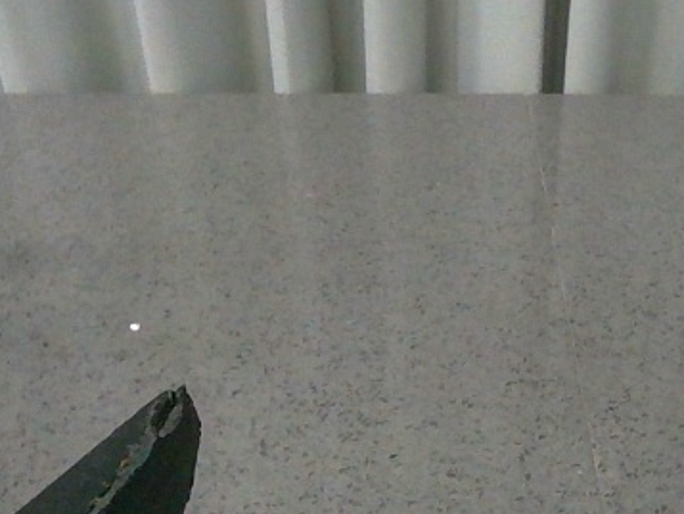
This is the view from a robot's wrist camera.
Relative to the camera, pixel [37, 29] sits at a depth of 707 mm.
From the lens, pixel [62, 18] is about 712 mm away.
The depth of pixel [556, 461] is 299 mm.
